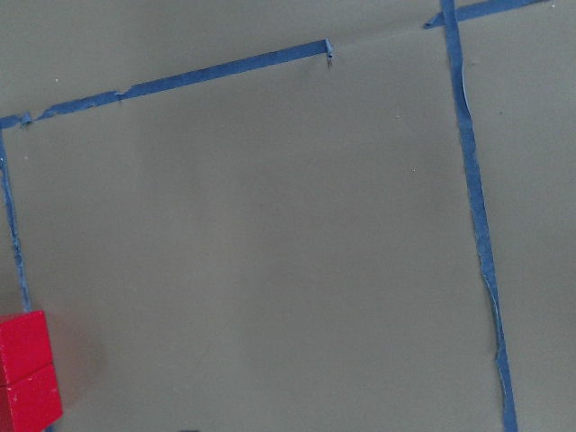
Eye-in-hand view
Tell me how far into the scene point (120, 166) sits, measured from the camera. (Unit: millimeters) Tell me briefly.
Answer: Seen from the camera, point (120, 166) lies at a depth of 359 mm.
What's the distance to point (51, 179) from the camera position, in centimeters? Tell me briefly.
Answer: Measured from the camera, point (51, 179) is 37.2 cm away.
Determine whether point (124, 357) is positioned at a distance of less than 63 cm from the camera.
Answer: yes
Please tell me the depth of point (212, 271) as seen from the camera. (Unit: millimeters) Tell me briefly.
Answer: The distance between the lens and point (212, 271) is 349 mm.
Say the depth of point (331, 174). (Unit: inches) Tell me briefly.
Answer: From where the picture was taken, point (331, 174) is about 12.9 in away.
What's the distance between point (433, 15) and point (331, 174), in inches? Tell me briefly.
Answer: The actual distance between point (433, 15) and point (331, 174) is close to 5.5 in.
